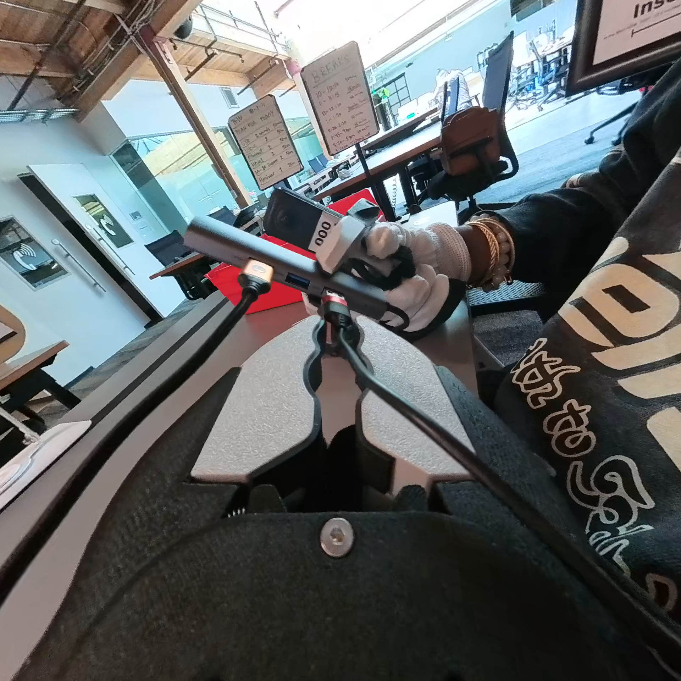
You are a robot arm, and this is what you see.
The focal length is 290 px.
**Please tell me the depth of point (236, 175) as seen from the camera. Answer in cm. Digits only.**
438.0

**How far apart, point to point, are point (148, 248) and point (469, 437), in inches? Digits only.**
135.3

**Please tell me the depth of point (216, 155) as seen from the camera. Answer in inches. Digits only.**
163.2

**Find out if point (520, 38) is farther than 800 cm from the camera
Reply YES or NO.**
NO

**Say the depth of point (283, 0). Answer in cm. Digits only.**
467.1

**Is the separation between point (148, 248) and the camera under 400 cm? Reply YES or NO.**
YES

